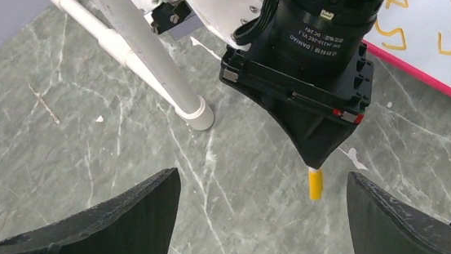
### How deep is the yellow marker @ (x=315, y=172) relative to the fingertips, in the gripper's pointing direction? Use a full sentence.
The along-axis distance from the fingertips to the yellow marker @ (x=315, y=172) works out to 9.9 centimetres.

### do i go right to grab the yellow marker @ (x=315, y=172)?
Yep

